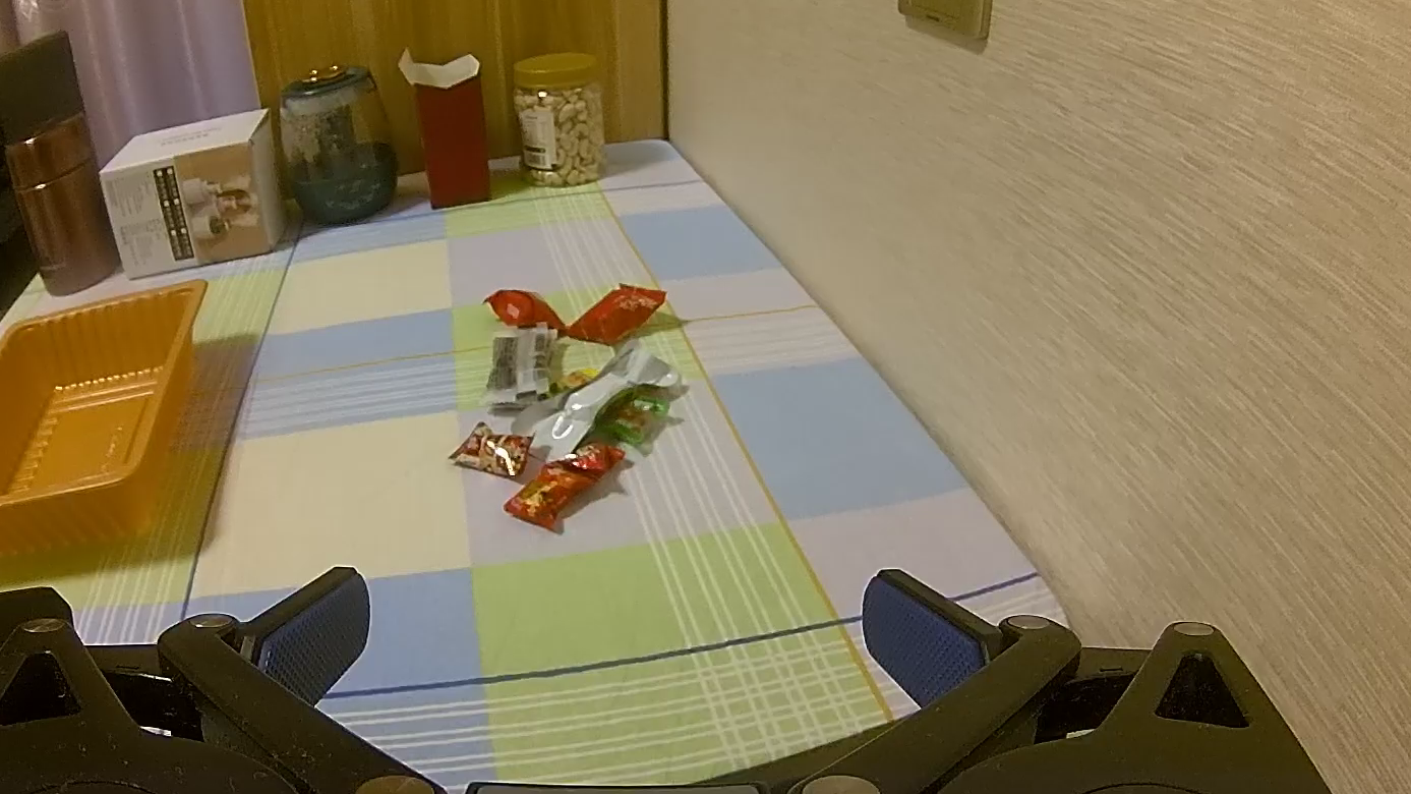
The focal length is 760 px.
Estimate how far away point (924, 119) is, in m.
0.41
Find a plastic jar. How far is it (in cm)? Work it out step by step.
Pixel: (559, 95)
Endpoints: (519, 122), (601, 116)
Size in pixels = √((601 − 519)² + (122 − 116)²) = 82 px
Real size ≈ 9.1 cm
Distance = focal length × real size / size in pixels = 760 × 9.1 / 82 = 84.3 cm
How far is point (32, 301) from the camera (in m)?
0.71
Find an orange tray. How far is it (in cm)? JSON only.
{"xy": [56, 444], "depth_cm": 50.0}
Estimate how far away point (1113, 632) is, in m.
0.31
